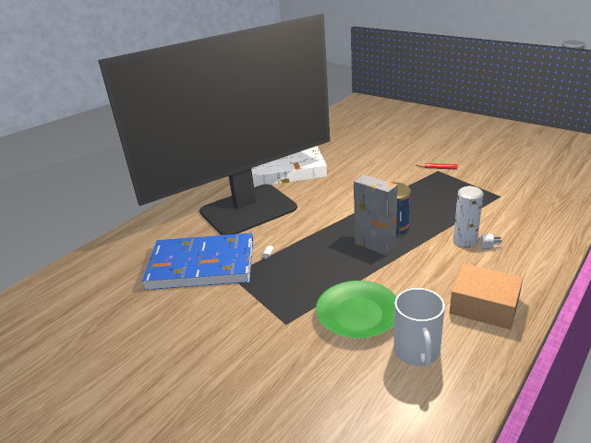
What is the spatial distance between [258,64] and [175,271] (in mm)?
508

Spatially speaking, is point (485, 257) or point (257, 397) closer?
point (257, 397)

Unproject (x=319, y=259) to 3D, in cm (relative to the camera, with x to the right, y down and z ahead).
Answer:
(5.3, 8.6, 118.6)

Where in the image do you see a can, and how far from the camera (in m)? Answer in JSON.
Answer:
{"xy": [467, 216], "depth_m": 1.131}

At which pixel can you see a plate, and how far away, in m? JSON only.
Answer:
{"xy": [356, 309], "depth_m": 1.032}

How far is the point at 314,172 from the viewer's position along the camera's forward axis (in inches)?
59.16

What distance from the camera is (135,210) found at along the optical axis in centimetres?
275.1

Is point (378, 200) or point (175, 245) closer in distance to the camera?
point (378, 200)

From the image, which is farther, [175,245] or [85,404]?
[175,245]

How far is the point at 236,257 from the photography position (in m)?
1.178

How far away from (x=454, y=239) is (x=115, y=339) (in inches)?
29.39

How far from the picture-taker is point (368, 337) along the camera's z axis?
37.25 inches

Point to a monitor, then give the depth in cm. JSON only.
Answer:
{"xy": [222, 114], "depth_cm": 123.1}

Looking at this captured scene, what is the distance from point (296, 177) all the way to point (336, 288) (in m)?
0.511

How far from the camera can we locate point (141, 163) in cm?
117.7

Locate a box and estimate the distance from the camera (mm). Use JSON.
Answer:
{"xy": [375, 214], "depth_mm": 1141}

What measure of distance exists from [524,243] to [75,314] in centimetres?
98.1

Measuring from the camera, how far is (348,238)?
4.090 ft

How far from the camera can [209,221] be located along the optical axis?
1349 mm

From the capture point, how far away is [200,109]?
3.927 ft

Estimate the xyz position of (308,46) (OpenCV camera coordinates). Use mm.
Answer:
(33, -423, 1277)
